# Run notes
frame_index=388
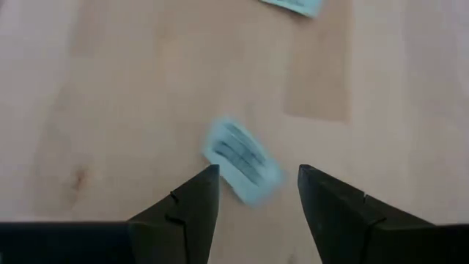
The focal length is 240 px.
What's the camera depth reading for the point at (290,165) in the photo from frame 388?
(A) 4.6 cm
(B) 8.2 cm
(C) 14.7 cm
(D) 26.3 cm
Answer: (C) 14.7 cm
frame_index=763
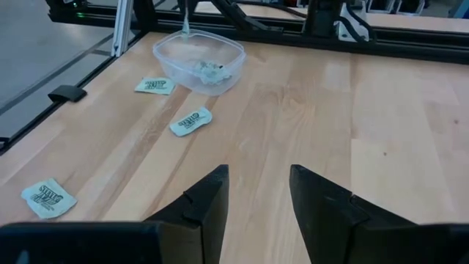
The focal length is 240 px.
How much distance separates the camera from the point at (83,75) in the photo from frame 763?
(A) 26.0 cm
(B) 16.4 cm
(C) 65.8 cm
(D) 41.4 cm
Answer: (D) 41.4 cm
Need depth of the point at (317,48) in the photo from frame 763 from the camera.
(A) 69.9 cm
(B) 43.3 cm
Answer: (B) 43.3 cm
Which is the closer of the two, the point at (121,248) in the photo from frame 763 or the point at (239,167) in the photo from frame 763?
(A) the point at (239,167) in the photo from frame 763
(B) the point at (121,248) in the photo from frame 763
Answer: (B) the point at (121,248) in the photo from frame 763
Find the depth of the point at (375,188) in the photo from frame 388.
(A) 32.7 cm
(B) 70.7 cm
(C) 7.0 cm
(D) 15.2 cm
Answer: (D) 15.2 cm
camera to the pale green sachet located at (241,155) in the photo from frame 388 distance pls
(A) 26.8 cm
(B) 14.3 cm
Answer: (B) 14.3 cm
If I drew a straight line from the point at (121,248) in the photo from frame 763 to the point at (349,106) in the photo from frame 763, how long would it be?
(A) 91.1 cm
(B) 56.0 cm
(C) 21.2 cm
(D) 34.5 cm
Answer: (D) 34.5 cm
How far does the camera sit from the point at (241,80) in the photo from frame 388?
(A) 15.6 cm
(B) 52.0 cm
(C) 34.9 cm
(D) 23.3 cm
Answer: (A) 15.6 cm
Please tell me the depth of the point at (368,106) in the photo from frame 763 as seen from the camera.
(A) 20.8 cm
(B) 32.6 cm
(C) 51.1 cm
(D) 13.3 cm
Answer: (B) 32.6 cm
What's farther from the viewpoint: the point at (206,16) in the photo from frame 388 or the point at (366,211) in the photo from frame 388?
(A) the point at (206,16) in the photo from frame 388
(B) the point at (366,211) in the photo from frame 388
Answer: (A) the point at (206,16) in the photo from frame 388
